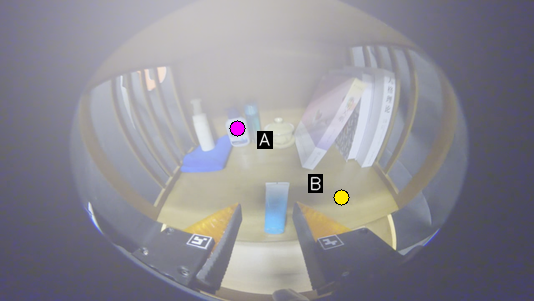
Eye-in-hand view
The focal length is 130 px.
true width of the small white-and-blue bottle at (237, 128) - 61 mm.
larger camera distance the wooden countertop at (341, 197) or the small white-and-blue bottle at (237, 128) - The small white-and-blue bottle.
